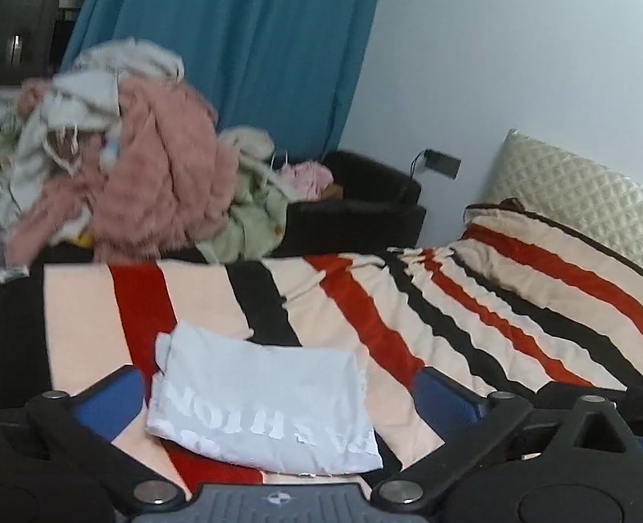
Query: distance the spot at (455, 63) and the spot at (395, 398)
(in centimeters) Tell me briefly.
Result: Around 156.2 cm.
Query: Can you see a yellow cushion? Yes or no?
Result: no
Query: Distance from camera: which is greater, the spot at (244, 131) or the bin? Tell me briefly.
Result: I'd need a view that shows the bin, and this one doesn't.
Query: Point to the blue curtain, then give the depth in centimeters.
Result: (242, 13), 157.1 cm
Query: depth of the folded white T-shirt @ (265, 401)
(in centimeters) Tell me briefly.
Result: The camera is 47.5 cm from the folded white T-shirt @ (265, 401).
